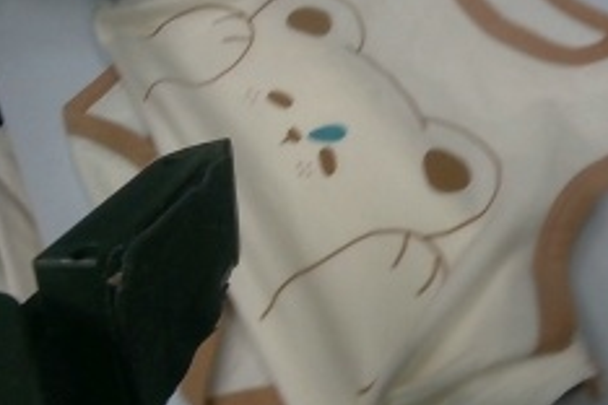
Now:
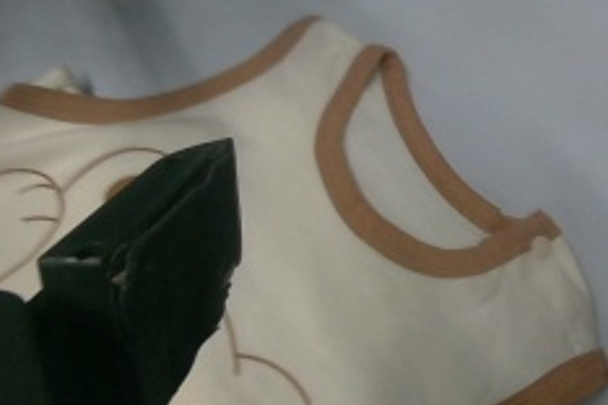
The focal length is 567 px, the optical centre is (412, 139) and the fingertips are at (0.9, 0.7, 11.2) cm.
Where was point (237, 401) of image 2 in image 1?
[430, 144]
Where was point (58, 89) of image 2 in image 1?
out of view
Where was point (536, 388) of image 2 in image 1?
out of view
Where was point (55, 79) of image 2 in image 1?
out of view
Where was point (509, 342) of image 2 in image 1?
out of view
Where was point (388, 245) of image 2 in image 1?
[525, 46]
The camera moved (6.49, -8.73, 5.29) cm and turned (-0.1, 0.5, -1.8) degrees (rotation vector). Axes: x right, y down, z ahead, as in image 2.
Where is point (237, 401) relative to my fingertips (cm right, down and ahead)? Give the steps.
In image 1: (430, 144)
Lens distortion: small
With the camera's turn undone = (430, 144) rotated by (0.1, -0.5, 1.8) degrees = (425, 143)
Shift in y = 143 - 401 = -258 px
Pixels from centre = 143 - 139 = 4 px
Depth = (focal length * move down - pixels from centre * move ahead) / shift = (567 * (-8.73) - 4 * 5.29) / (-258) = (-4949.91 - 21.16) / (-258) = -4971.07 / (-258) = 19.3 cm
Right of the camera = (x - centre x) * depth / focal length = (237 - 412) * 19.3 / 567 = -6.0 cm
Down from the camera = (y - centre y) * depth / focal length = (401 - 139) * 19.3 / 567 = 8.9 cm
Offset = (right, down, depth) - fingertips = (-6.0, 8.9, 19.3) - (0.9, 0.7, 11.2) = (-6.9, 8.2, 8.1) cm
Between the fingers? no
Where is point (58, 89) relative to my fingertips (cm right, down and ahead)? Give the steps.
In image 1: out of view, so can't triangulate
Estimated depth ≈ 26.5 cm
Right of the camera ≈ -16.7 cm
Down from the camera ≈ -2.4 cm
Offset = (right, down, depth) - fingertips = (-16.7, -2.4, 26.5) - (0.9, 0.7, 11.2) = (-17.6, -3.1, 15.3) cm
Between the fingers? no
